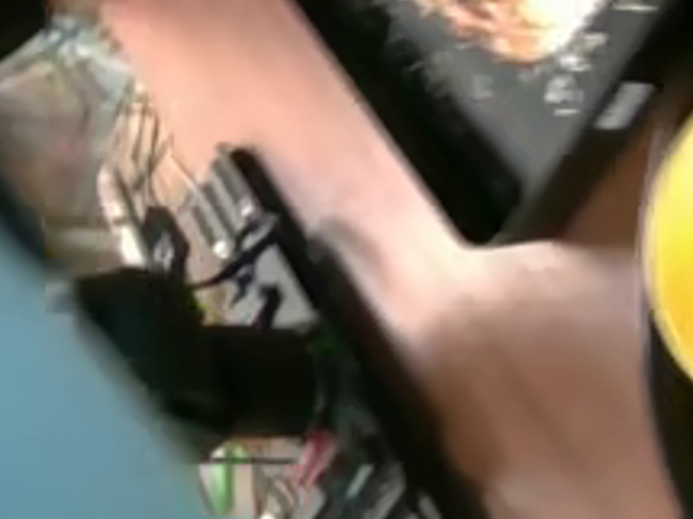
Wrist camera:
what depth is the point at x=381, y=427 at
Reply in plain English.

Depth: 21 inches.

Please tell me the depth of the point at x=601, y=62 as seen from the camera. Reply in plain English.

Looks like 18 inches.

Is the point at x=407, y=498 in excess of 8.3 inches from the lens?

yes

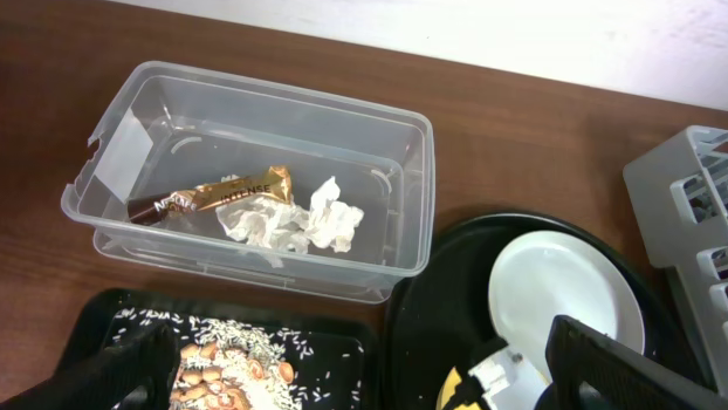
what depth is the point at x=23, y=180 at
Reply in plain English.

Depth: 17 inches.

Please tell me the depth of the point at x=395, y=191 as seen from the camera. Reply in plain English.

Looks like 19 inches.

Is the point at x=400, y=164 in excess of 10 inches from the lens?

yes

